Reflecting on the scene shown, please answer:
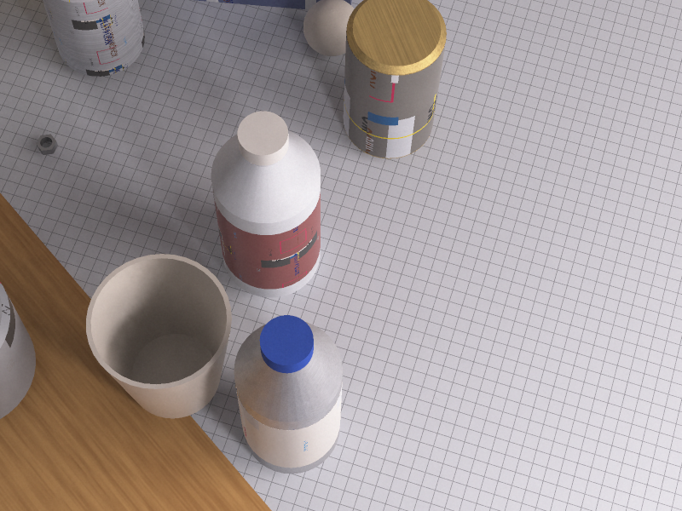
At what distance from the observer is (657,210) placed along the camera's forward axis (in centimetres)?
97.4

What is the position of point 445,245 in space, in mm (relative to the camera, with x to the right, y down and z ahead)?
(74, -7, 959)

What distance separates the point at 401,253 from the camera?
3.138 feet

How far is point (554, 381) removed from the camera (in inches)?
36.18

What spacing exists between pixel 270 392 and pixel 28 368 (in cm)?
20.1

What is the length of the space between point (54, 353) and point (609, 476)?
380 millimetres

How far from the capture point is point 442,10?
41.02 inches

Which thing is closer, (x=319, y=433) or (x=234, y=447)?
(x=319, y=433)

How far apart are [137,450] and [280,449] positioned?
111mm

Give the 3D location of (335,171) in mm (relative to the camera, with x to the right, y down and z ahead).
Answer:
(-4, -61, 983)

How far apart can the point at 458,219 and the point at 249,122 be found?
8.73 inches

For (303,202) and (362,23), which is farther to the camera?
(362,23)

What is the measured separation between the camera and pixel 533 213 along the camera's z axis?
0.97 m

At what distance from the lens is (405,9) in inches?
35.25

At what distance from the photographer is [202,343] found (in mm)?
920

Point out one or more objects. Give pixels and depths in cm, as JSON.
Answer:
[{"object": "nut", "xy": [44, 140], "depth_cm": 98.6}, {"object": "bottle", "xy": [268, 206], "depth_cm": 82.6}]

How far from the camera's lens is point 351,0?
1.04m
